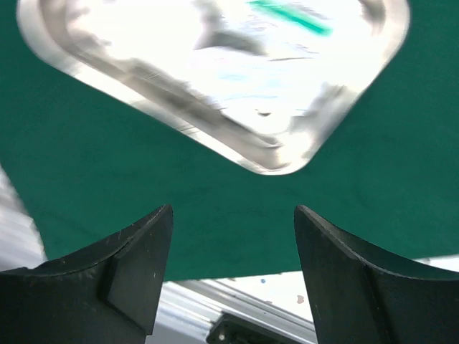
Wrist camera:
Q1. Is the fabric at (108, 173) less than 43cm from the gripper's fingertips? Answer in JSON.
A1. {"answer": true}

